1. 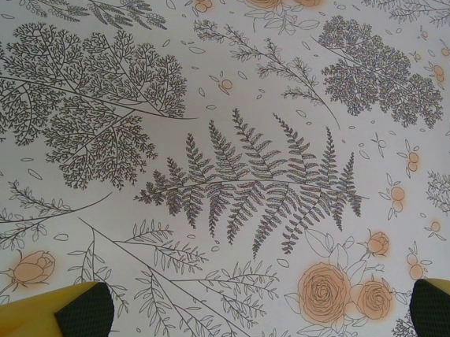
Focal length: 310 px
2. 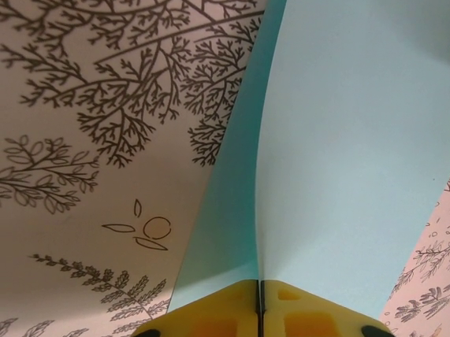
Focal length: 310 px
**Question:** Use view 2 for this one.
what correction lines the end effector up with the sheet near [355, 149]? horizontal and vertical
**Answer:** right: 3.2 centimeters, then up: 3.6 centimeters

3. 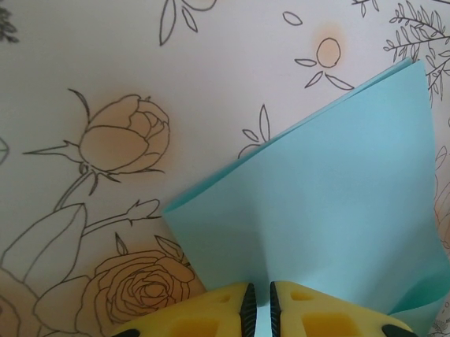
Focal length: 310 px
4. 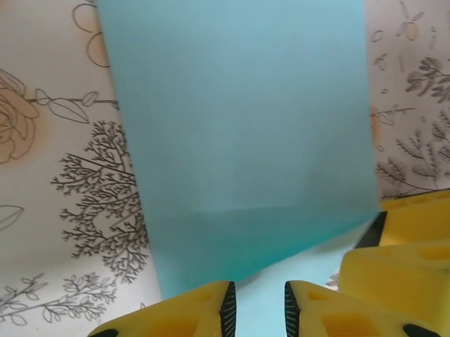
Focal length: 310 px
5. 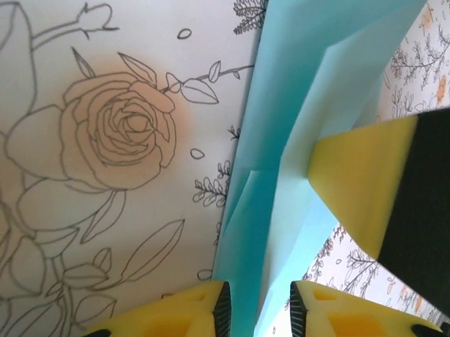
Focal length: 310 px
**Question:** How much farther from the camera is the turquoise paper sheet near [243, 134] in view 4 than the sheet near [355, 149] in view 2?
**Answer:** 2.2 centimeters

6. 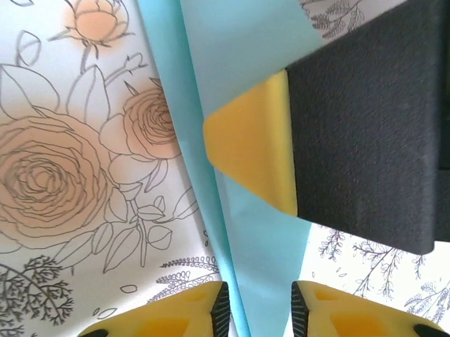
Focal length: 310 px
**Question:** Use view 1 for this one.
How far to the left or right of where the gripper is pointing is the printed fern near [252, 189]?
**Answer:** left: 0.4 centimeters

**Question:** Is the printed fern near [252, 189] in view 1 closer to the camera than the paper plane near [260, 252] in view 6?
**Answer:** no

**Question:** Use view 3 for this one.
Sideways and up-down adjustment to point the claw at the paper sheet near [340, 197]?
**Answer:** right: 2.6 centimeters, then up: 2.3 centimeters

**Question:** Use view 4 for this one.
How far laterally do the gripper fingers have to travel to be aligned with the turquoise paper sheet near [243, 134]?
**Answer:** left: 0.7 centimeters

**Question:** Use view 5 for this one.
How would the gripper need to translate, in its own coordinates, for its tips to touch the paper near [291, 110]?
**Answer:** right: 1.1 centimeters, then up: 4.8 centimeters, then forward: 3.6 centimeters

